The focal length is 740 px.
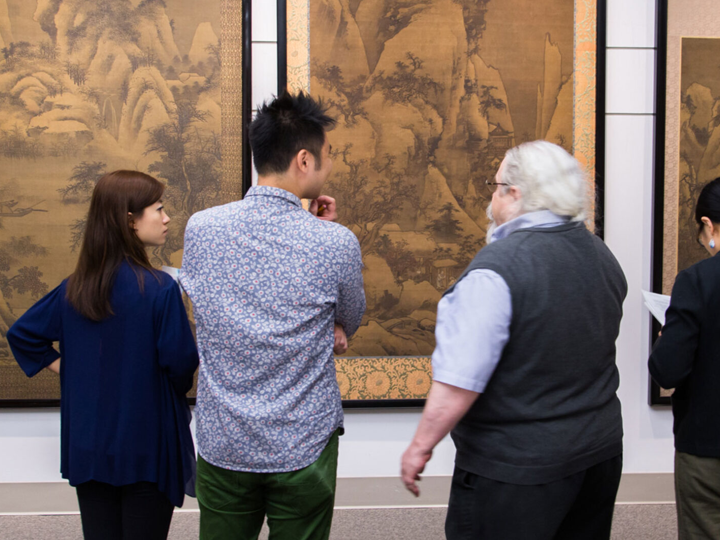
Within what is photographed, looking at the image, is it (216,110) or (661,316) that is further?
(216,110)

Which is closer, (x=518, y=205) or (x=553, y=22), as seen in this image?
(x=518, y=205)

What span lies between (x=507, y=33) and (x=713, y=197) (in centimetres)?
155

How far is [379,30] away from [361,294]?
1.77 m

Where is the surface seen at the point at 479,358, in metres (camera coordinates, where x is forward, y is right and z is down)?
(1.46, 0.24, 0.18)

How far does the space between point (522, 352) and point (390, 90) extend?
1.97 m

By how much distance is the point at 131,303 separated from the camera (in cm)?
188

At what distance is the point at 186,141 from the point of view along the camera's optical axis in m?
3.24

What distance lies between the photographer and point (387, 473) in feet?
11.0

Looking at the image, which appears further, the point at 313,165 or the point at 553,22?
the point at 553,22

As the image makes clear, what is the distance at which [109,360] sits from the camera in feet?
6.20

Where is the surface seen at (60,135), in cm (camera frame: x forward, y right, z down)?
(325, -125, -56)

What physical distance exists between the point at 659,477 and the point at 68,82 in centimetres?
313

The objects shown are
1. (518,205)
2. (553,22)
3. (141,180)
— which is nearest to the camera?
(518,205)

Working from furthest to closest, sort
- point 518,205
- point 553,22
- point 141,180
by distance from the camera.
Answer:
point 553,22 → point 141,180 → point 518,205

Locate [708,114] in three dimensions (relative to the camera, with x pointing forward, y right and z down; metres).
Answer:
(3.13, 1.53, -0.68)

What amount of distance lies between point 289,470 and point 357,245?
0.54 meters

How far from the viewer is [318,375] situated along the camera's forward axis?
1.69 m

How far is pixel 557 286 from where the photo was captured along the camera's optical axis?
1.47 metres

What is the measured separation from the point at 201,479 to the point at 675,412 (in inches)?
49.5

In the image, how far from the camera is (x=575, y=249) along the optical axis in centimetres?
151

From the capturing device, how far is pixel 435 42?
10.4ft

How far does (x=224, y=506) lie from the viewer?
5.83 ft
